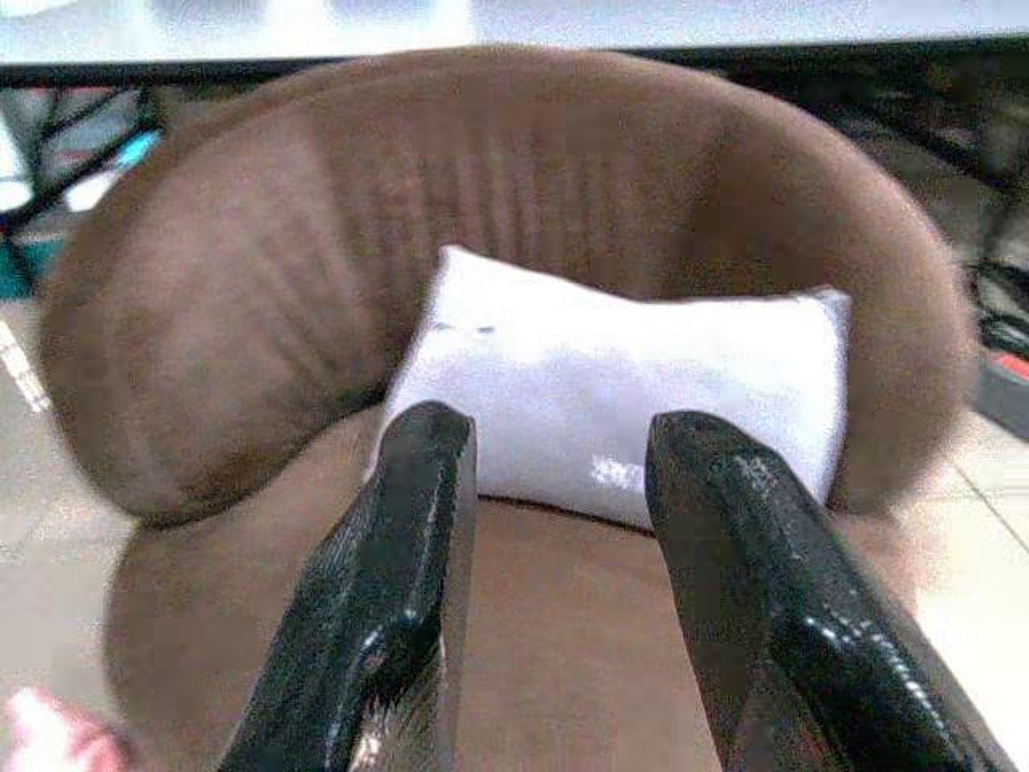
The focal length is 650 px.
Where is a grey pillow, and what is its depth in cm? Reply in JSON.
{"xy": [626, 396], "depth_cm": 53.0}
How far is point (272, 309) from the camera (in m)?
0.648
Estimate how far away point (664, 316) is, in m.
0.568
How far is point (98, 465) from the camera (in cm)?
55.8
